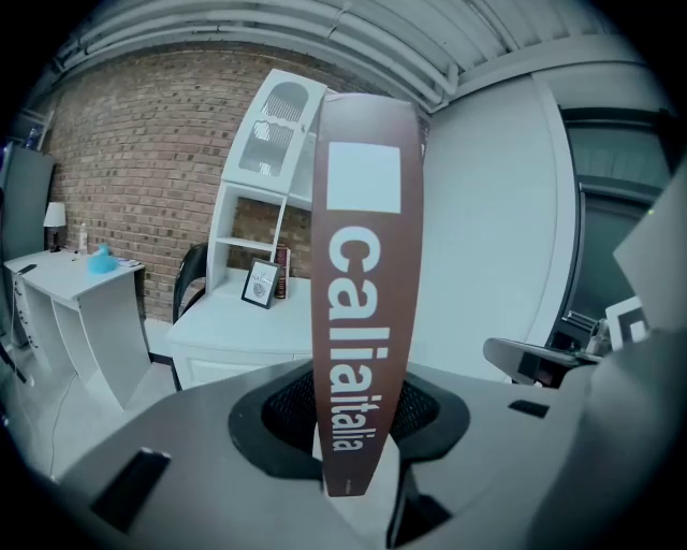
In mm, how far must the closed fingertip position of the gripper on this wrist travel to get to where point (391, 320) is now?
65

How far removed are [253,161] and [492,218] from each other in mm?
1304

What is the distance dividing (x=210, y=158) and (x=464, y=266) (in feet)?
5.655

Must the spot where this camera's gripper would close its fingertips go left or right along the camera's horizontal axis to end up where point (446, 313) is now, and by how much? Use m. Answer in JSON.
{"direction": "right", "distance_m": 0.671}

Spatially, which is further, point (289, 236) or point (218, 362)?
point (289, 236)

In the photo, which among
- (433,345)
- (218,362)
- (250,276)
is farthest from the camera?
(433,345)

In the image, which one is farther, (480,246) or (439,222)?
(439,222)

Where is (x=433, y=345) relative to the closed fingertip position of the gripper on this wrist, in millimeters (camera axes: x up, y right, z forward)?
(-435, 614, 904)

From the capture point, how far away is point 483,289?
773 mm

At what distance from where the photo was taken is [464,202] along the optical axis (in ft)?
2.984

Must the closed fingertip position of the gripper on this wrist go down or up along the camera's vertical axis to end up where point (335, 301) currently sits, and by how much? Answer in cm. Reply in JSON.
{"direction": "up", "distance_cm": 4.5}

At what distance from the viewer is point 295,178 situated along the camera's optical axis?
867 mm

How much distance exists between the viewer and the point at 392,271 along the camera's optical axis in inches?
2.15

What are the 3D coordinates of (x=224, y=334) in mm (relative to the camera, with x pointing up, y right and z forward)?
(-186, -383, 432)

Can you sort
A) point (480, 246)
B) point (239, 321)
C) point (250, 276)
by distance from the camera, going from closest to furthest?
1. point (239, 321)
2. point (250, 276)
3. point (480, 246)

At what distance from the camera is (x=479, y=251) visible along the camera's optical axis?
0.817 m

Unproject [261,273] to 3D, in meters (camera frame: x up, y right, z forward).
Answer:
(0.013, -0.386, 0.702)

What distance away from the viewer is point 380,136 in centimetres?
4.6

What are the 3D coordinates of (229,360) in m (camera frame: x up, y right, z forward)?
(-0.258, -0.354, 0.402)

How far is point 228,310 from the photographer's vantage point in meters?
0.559

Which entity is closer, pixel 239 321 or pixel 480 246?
pixel 239 321

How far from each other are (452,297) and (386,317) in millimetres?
1138

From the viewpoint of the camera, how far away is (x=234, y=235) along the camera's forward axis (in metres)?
0.873

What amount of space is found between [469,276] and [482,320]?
277 millimetres

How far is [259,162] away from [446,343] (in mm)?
1463

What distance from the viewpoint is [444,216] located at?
1.051m

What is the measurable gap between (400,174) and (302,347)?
21.69 inches
